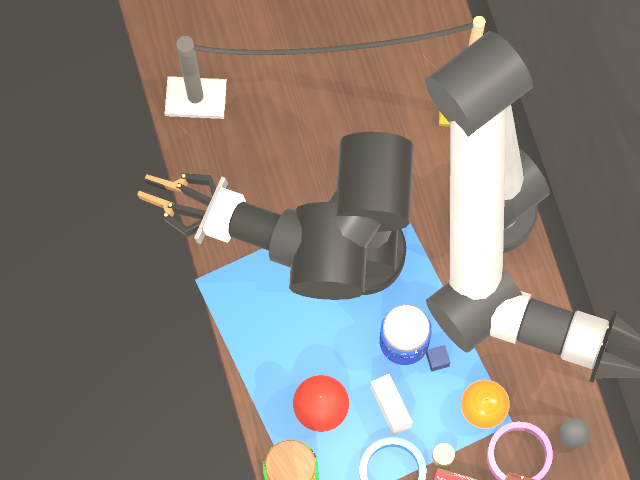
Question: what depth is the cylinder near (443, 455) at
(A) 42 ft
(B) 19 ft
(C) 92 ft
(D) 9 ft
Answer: D

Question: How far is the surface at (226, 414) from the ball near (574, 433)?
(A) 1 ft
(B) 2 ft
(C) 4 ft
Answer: C

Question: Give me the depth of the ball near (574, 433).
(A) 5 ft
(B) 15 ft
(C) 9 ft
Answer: C

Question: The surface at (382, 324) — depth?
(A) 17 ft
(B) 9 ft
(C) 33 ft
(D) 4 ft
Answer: B

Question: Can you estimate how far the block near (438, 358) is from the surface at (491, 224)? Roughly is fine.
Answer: 1 ft

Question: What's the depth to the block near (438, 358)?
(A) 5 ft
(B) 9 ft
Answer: B

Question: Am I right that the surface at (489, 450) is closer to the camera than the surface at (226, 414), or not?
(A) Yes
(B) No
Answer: A

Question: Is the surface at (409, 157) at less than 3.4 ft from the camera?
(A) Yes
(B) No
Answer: B

